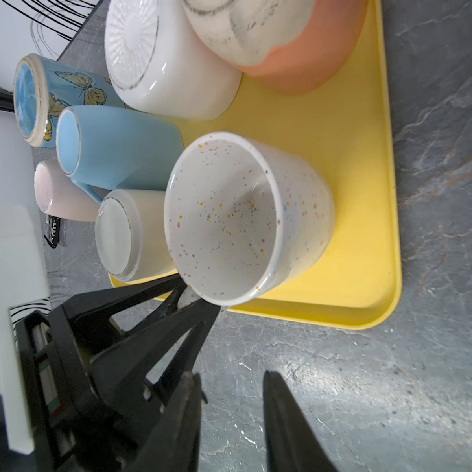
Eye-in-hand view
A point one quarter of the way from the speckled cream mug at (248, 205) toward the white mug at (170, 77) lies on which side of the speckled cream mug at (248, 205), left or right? left
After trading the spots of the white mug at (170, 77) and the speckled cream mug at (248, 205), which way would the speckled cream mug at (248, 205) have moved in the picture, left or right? left
